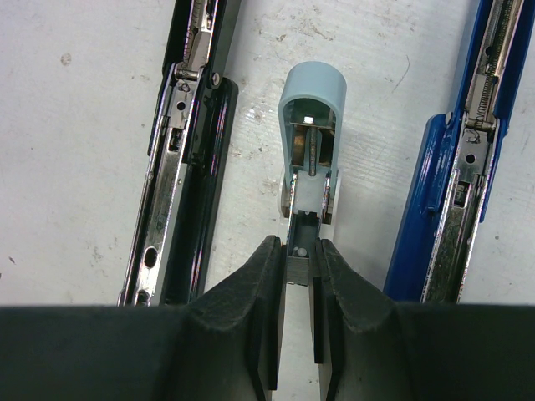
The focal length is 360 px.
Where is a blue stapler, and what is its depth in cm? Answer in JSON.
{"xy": [456, 164], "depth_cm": 15.4}
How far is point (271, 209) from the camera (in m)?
0.188
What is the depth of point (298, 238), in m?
0.164
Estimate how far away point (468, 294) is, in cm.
17.9
